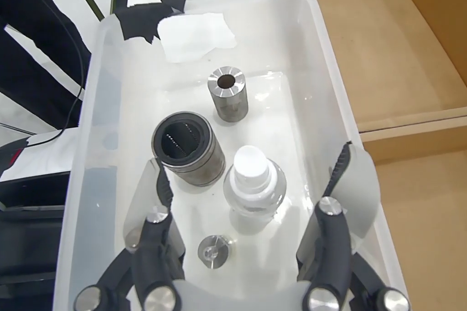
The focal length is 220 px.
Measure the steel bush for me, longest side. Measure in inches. 2.4 in or so.
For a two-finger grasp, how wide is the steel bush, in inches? I'd put it at 1.4 in.
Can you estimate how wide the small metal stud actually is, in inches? Approximately 0.9 in.
